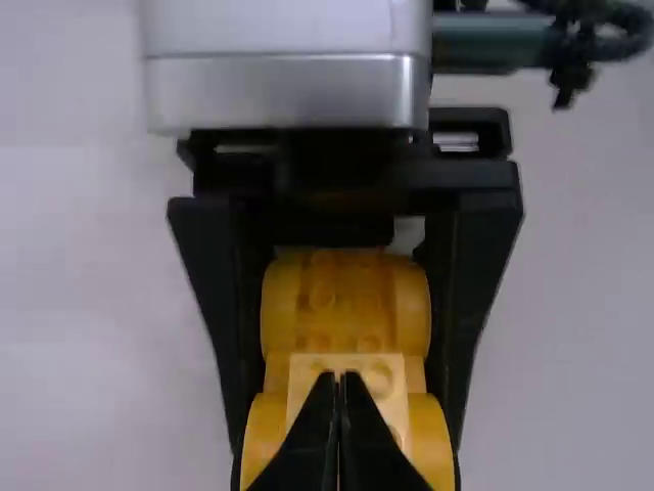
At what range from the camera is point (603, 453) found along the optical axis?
0.425ft

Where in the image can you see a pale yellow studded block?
(305, 382)

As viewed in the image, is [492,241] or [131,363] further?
[131,363]

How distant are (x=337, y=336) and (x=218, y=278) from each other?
3.6cm

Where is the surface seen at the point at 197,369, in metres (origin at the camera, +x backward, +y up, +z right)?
(-0.141, -0.043, -0.049)

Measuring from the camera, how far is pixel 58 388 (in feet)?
0.45

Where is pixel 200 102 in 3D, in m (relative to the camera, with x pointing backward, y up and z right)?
(-0.061, 0.023, -0.021)

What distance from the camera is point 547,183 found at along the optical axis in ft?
0.66

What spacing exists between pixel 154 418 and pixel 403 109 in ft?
0.41

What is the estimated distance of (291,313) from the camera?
0.11m

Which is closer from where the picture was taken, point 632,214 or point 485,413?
point 485,413

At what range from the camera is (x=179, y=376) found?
0.457 ft

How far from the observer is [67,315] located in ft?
0.49

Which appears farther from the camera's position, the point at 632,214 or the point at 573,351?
the point at 632,214

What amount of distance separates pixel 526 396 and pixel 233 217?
117 mm

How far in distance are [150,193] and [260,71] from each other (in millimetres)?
151

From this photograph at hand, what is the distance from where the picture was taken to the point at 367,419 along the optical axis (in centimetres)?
6.8

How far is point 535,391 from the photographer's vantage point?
0.461 feet
